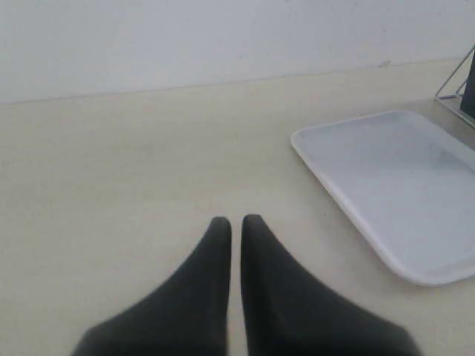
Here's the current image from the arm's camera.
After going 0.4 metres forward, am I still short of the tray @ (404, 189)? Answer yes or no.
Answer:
no
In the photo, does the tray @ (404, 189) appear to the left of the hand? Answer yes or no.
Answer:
no
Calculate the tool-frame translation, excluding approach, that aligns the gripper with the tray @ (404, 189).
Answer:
0.182 metres right and 0.097 metres down
